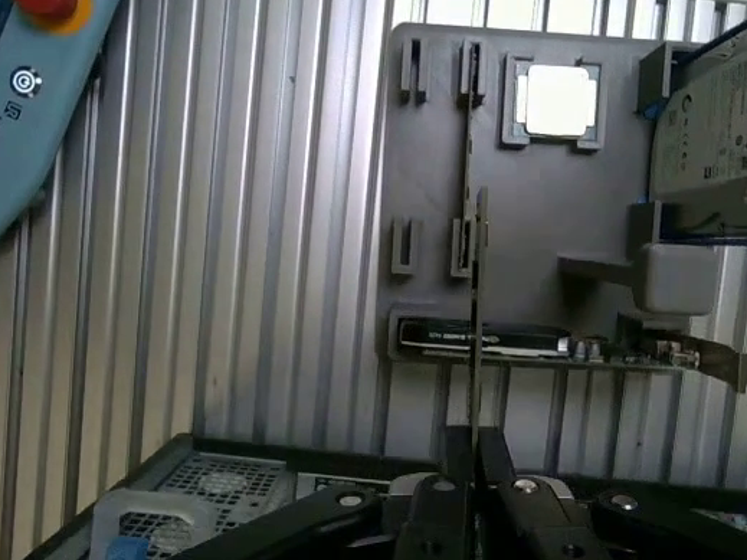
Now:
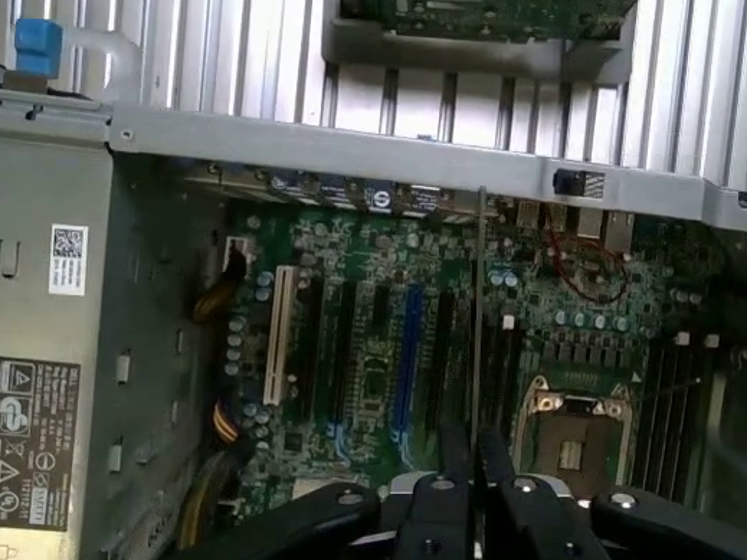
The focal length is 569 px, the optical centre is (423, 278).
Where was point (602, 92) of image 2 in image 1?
[655, 387]
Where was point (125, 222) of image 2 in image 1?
out of view
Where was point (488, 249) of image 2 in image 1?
hidden
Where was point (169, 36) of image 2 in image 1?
[225, 339]
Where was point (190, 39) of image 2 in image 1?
[246, 342]
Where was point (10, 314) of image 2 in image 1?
out of view
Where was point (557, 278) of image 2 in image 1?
out of view
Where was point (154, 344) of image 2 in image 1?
out of view
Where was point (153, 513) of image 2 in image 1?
out of view
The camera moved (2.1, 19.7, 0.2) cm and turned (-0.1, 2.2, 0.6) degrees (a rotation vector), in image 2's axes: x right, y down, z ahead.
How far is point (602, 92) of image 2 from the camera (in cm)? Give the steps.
Same point in image 1: (655, 387)
Lens distortion: small
With the camera's turn undone = (655, 387) rotated by (0.1, -2.2, -0.6) degrees = (631, 382)
Parallax in y = 382 - 92 = 290 px
Pixels from centre = 382 - 278 = 104 px
Depth = (focal length · move down - pixels from centre · move ahead) / parallax = (569 · 19.7 - 104 · 0.2) / 290 = (11209.3 - 20.8) / 290 = 11188.5 / 290 = 38.6 cm
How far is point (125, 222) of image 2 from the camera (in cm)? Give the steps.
Same point in image 1: out of view, so can't triangulate
Depth by eye ≈ 22.3 cm
